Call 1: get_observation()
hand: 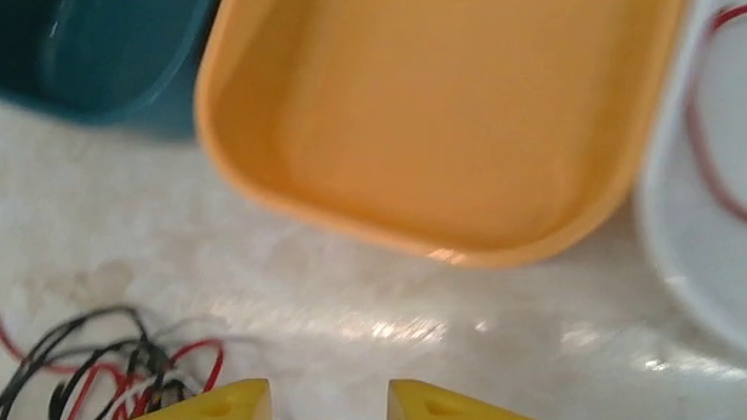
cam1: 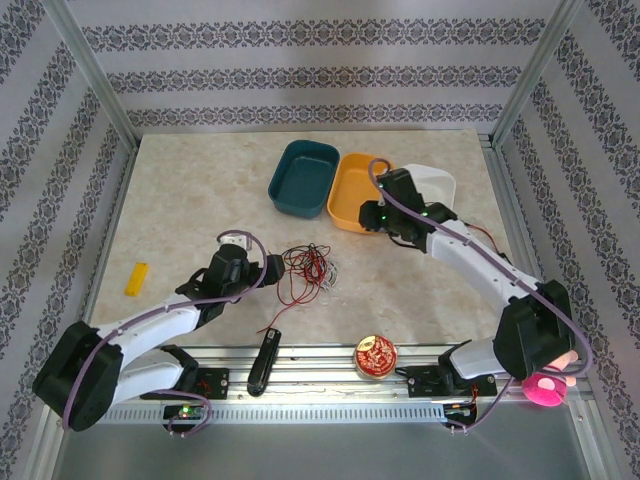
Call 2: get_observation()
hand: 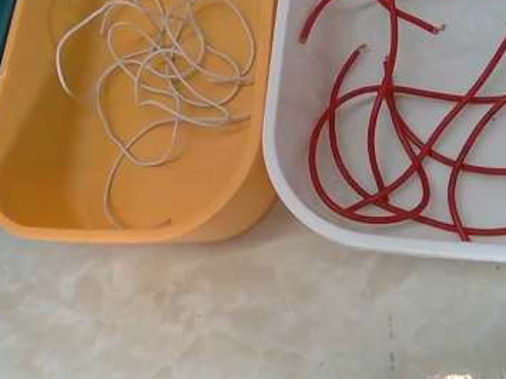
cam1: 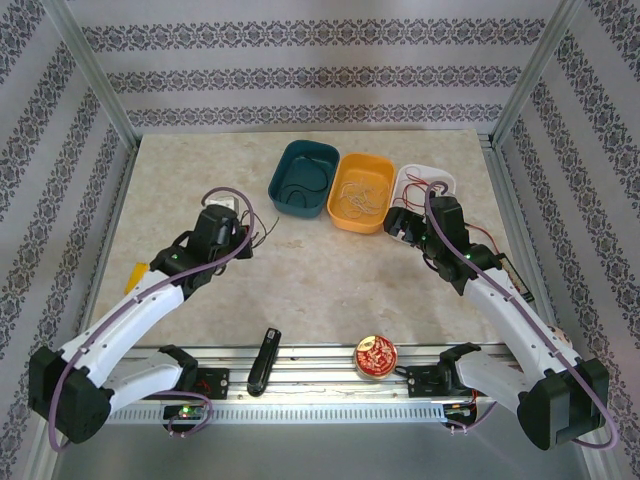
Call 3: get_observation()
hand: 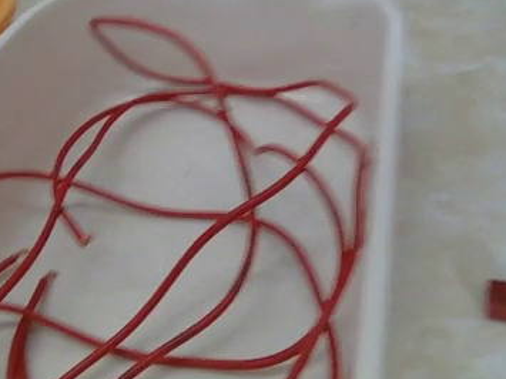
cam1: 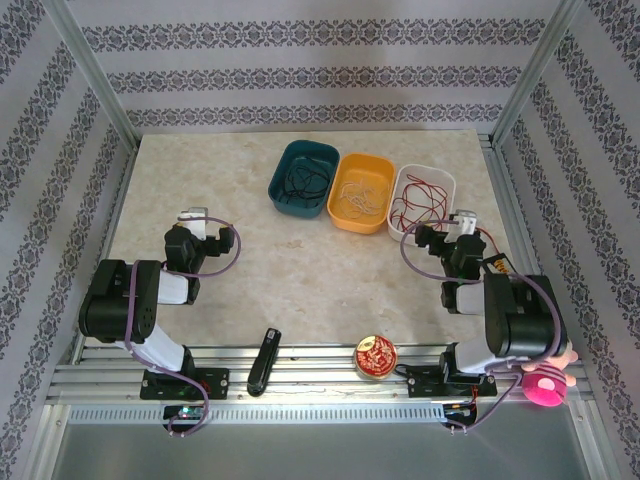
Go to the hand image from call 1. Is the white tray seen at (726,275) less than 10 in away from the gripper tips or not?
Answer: yep
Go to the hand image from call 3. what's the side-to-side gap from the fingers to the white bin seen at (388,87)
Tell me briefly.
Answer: Something like 1.9 in to the right.
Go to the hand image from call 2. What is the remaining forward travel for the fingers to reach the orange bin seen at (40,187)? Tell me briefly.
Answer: Approx. 8.5 in.
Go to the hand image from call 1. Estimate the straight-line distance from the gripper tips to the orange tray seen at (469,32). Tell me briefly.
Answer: About 8.3 in from the orange tray seen at (469,32).
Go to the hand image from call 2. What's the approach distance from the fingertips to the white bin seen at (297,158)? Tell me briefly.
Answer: 6.0 in forward.
